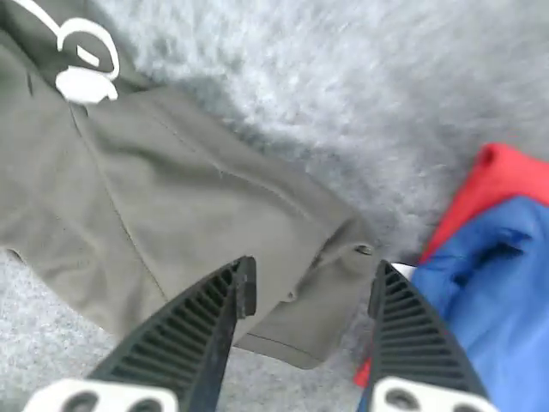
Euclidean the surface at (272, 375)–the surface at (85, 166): 7 inches
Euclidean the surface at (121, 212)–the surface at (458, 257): 7 inches
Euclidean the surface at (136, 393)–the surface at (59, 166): 7 inches
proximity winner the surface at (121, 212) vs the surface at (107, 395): the surface at (107, 395)
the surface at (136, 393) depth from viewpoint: 3 inches
